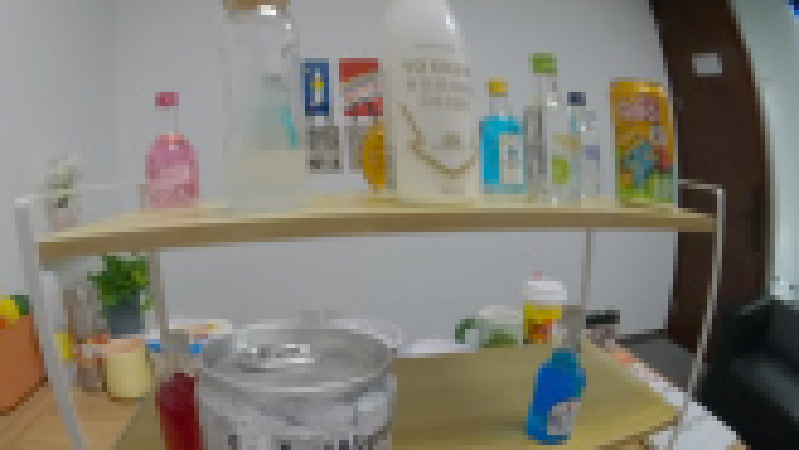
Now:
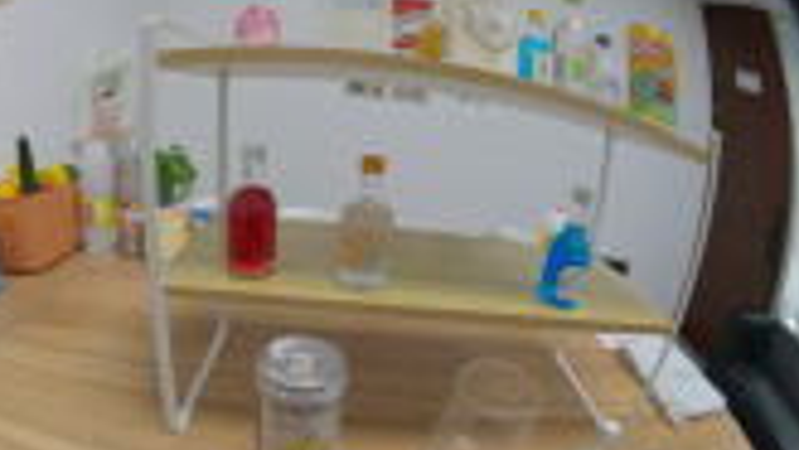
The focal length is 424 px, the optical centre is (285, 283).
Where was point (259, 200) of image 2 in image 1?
[189, 394]
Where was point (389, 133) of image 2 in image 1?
hidden
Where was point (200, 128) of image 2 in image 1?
hidden
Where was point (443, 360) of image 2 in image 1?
out of view
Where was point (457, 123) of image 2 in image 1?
hidden
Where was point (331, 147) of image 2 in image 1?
hidden
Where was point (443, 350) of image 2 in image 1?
out of view
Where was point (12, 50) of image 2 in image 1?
out of view
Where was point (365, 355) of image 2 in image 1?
out of view
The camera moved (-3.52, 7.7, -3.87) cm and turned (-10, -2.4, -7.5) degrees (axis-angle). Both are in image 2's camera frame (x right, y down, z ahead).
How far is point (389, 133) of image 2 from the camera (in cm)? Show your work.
Match in image 1: hidden, so can't triangulate
Depth by eye ≈ 193.9 cm
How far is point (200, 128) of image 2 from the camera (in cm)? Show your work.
Match in image 1: hidden, so can't triangulate
Depth by eye ≈ 204.0 cm
